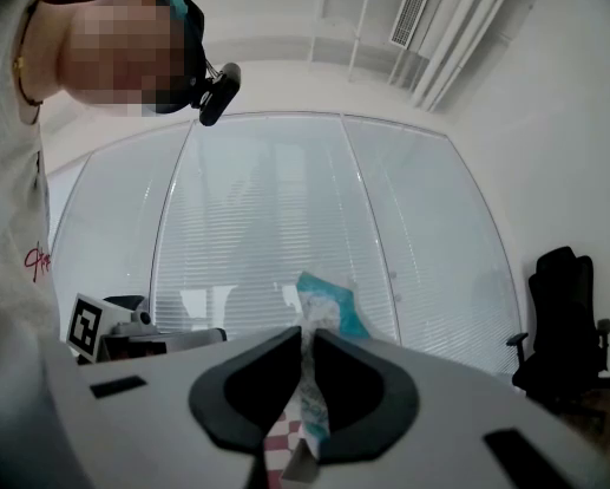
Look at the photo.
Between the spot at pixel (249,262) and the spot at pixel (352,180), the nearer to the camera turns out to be the spot at pixel (249,262).
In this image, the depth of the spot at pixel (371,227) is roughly 85 cm.
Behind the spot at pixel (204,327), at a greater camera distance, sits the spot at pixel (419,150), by 44 cm.
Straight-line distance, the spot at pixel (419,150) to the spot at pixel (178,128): 175 cm.
